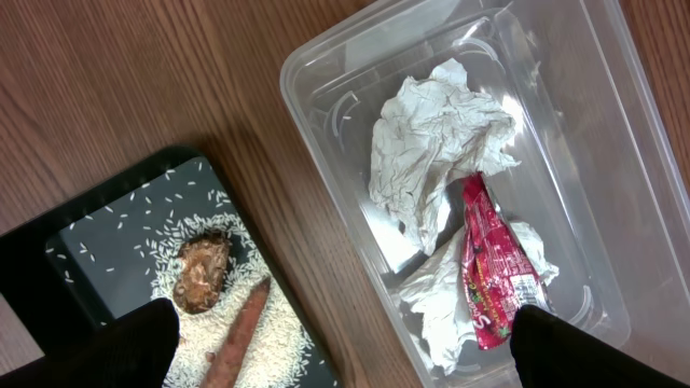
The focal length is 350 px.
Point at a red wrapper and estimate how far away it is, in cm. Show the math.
Position in the image: (501, 283)
Edges: (462, 266), (522, 251)
Size in the image = √((522 − 462)² + (266 − 251)²) = 62 px
True size ≈ 4.7 cm
Distance = focal length × true size ÷ size in the image = 350 × 4.7 ÷ 62 = 26.5 cm
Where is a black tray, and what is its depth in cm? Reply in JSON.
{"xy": [63, 308], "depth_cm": 29.6}
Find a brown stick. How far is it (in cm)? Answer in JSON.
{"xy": [223, 371], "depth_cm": 28.7}
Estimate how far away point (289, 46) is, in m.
0.285
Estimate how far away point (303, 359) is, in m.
0.314
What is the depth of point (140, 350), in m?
0.079
